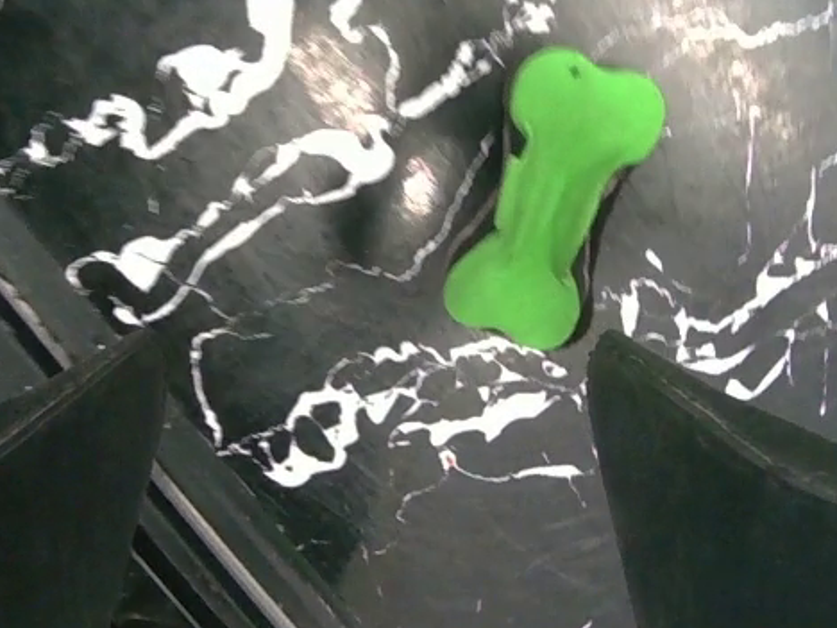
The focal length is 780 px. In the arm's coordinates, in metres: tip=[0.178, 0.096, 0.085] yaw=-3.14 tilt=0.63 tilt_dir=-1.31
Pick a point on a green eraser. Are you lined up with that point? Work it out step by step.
Green eraser: pixel (585, 106)
Spot straight below the gripper: (401, 236)
Gap right in the picture ≈ 0.047 m
Gap up in the picture ≈ 0.040 m
Picture right, in the arm's axes = (cos(yaw), sin(yaw)) = (cos(-3.14), sin(-3.14)) = (-1.000, -0.002)
Picture up, in the arm's axes = (-sin(yaw), cos(yaw)) = (0.002, -1.000)
Move = gap right × picture right + gap up × picture up = 0.047 × (-1.000, -0.002) + 0.040 × (0.002, -1.000) = (-0.047, -0.040) m
Target = tip + move = (0.178, 0.096) + (-0.047, -0.040) = (0.131, 0.056) m
Distance to move = √((-0.047)² + (-0.040)²) = 0.062 m
Lined up (within 0.02 m)? 0.062 ≥ 0.02, so no
